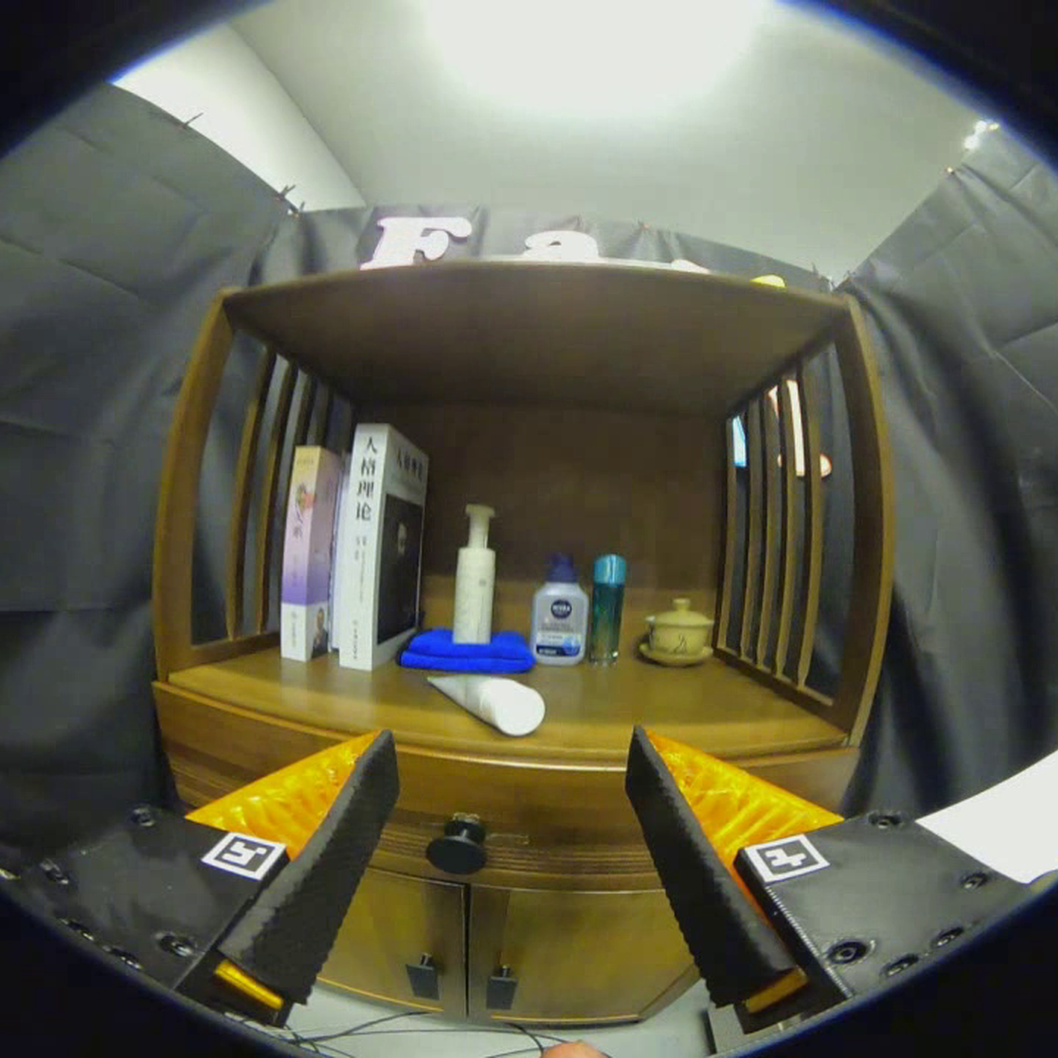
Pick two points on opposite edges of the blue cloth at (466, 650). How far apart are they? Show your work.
Actual span ≈ 12.8 cm
Opposite edges: (405, 648), (531, 654)
Span in pixels = √((531 − 405)² + (654 − 648)²) = 126 px
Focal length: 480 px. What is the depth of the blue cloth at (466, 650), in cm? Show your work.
Depth = focal length × actual span ÷ span in pixels = 480 × 12.8 ÷ 126 = 48.8 cm
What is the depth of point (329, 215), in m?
1.06
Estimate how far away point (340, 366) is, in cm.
49.2
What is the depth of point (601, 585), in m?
0.52
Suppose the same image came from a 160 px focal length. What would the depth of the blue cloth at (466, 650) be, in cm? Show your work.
Depth = focal length × actual span ÷ span in pixels = 160 × 12.8 ÷ 126 = 16.3 cm
